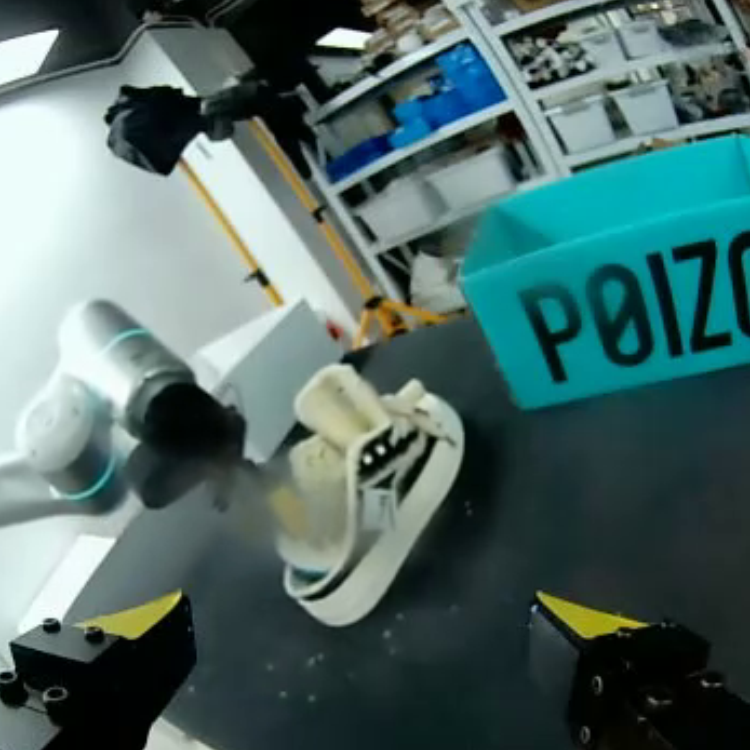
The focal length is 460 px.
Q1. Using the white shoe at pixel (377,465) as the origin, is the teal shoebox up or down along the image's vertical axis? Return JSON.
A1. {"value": "up"}

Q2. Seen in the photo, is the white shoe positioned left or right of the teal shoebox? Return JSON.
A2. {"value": "left"}

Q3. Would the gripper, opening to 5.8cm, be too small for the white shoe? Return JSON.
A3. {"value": true}

